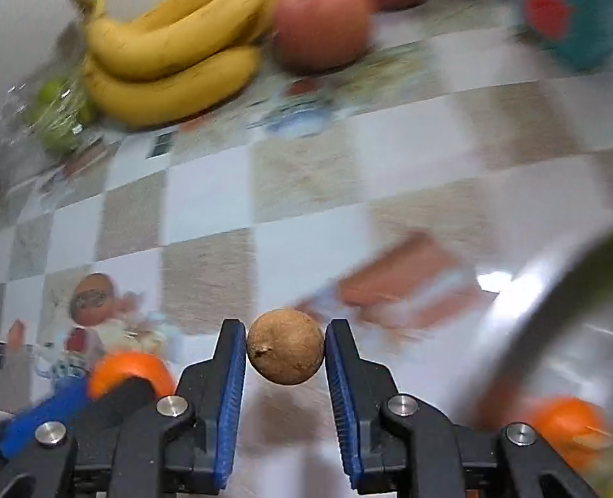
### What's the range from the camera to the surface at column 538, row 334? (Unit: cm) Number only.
14.4

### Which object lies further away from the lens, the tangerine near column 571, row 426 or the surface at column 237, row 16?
surface at column 237, row 16

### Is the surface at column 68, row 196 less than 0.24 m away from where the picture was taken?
No.

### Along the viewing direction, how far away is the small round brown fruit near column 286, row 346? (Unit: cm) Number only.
11.6

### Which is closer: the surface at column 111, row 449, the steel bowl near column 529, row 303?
surface at column 111, row 449

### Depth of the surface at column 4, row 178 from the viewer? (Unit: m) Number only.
0.390

